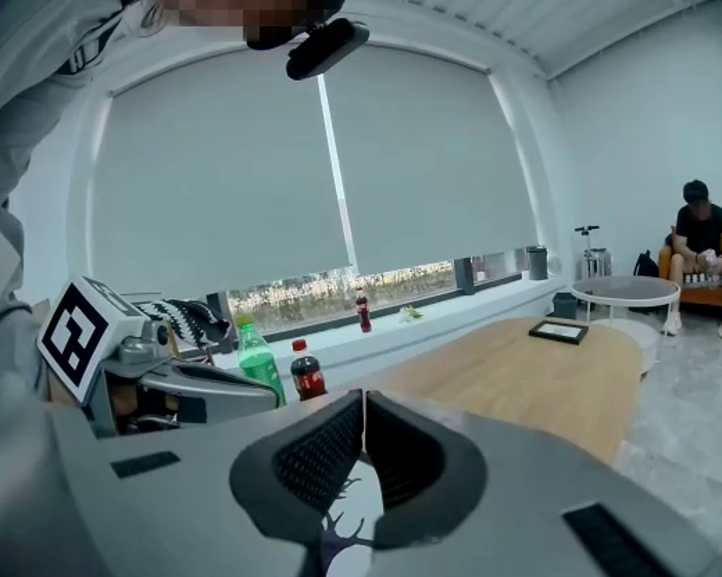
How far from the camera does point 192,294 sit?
1.05 meters

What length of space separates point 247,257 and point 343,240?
568 millimetres

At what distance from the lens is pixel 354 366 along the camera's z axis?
1074 mm

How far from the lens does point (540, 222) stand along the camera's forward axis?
1594 millimetres

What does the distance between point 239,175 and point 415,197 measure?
44.26 inches

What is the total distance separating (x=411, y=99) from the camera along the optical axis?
4.180 feet

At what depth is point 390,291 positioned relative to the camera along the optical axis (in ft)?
4.86

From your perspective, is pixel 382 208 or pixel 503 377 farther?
pixel 382 208

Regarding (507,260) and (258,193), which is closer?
(258,193)

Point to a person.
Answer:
(704, 255)

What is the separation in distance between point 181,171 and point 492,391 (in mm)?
1791

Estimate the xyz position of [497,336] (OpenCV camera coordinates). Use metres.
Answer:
(0.444, 0.157, 0.604)

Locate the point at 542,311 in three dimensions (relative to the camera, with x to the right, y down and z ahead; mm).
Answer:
(1517, 195, 1430)

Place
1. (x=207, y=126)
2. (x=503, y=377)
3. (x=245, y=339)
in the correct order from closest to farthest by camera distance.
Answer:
(x=245, y=339)
(x=503, y=377)
(x=207, y=126)

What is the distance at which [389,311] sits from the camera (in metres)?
1.42

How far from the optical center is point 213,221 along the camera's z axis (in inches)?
41.68

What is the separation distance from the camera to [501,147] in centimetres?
150.2

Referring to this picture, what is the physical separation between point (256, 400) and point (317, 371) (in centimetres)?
27.7
